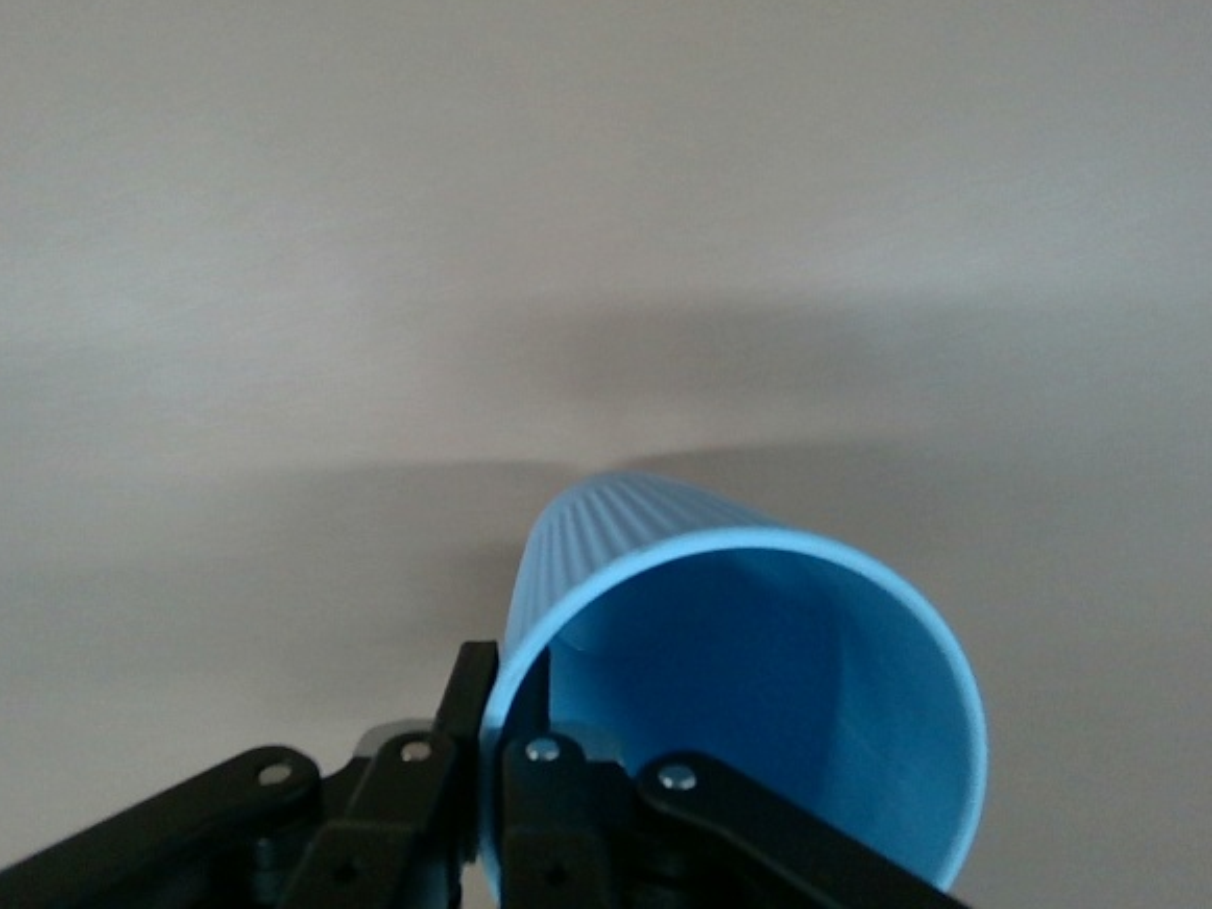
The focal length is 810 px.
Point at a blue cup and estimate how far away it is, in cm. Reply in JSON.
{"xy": [714, 628], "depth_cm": 21.6}
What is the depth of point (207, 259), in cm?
24.0
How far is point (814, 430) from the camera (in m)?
0.253
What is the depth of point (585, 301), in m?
0.246
